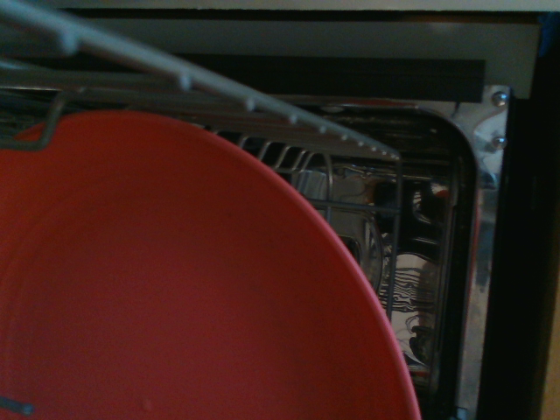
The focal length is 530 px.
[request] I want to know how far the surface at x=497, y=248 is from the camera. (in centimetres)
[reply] Roughly 32.4 cm from the viewpoint.
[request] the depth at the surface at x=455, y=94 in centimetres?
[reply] Around 31.9 cm.
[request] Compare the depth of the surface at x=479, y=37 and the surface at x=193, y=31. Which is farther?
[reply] The farther one is the surface at x=193, y=31.
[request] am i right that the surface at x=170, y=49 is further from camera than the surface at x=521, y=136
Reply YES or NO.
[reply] YES
